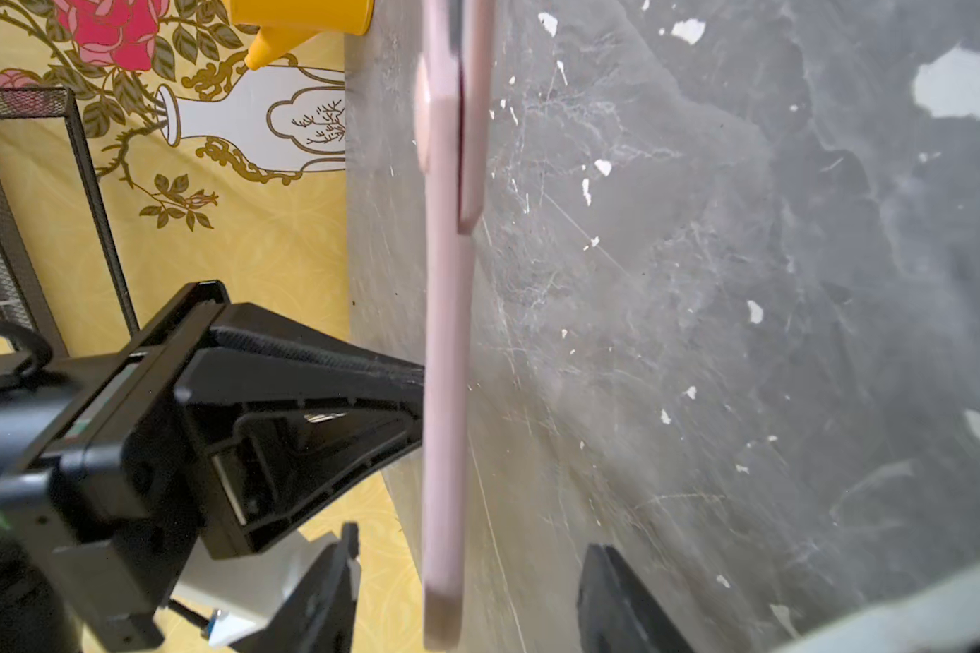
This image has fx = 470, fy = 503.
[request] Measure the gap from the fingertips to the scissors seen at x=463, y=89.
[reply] Roughly 8 centimetres.
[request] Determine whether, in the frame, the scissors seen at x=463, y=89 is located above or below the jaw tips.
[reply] Above.
